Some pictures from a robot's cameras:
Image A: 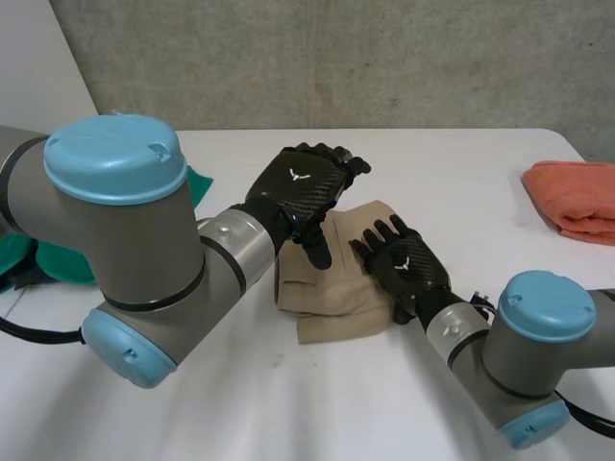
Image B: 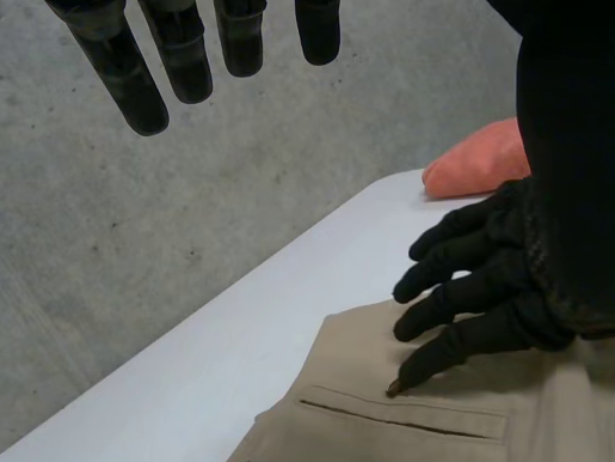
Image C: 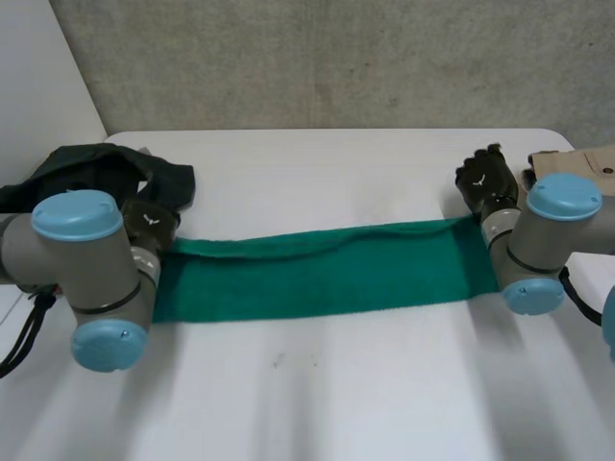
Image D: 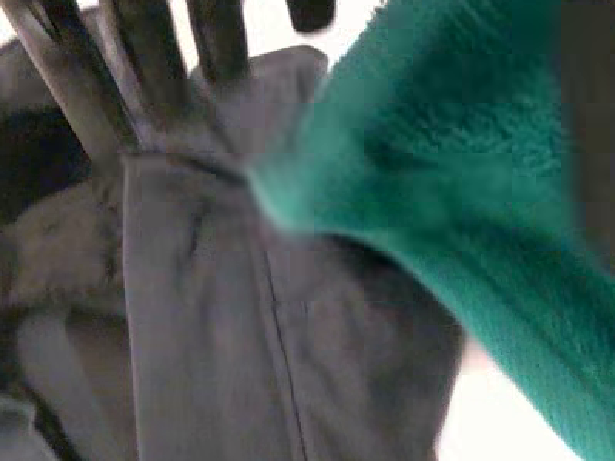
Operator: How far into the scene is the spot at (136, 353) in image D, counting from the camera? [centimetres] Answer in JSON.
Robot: {"estimate_cm": 14.6}
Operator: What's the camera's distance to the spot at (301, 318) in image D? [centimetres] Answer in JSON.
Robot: {"estimate_cm": 15.2}
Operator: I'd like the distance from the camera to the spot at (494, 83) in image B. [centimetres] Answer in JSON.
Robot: {"estimate_cm": 127.6}
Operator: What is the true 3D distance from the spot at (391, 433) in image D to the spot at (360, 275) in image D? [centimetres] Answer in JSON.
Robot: {"estimate_cm": 4.0}
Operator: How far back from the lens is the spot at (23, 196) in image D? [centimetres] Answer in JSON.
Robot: {"estimate_cm": 26.4}
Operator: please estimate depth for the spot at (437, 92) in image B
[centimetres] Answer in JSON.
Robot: {"estimate_cm": 111.2}
